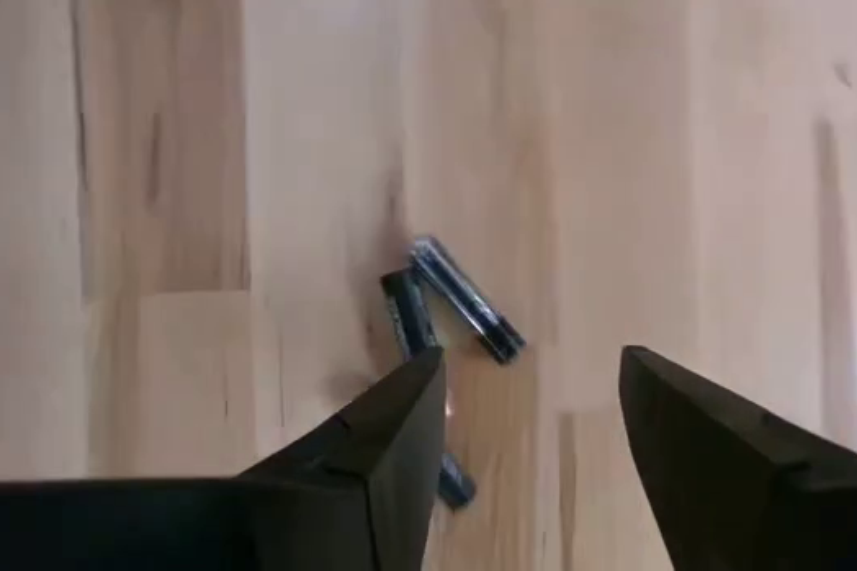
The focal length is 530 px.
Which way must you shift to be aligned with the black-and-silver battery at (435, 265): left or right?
left
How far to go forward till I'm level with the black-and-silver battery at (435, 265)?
roughly 1.9 in
